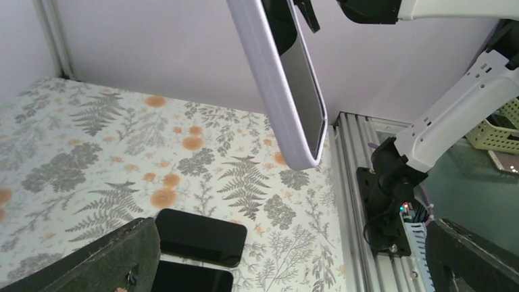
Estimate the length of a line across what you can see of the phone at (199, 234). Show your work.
Real span ≈ 6.7 cm
Edges: (194, 258), (203, 216)
Span in pixels = √((203 - 194)² + (258 - 216)²) = 43 px
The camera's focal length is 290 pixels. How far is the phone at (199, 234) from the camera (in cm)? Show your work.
Distance from the camera = focal length × real span / span in pixels = 290 × 6.7 / 43 = 45.2 cm
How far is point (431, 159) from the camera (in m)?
0.457
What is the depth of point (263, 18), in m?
0.103
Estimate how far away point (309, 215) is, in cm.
53.8
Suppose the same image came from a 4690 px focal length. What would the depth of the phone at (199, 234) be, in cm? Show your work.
Distance from the camera = focal length × real span / span in pixels = 4690 × 6.7 / 43 = 730.8 cm
